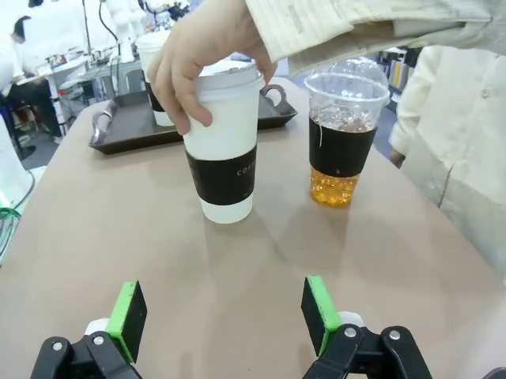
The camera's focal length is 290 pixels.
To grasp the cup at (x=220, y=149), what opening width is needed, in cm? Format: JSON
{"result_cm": 7.1}
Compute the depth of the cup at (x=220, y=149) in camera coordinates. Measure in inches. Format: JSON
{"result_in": 10.3}
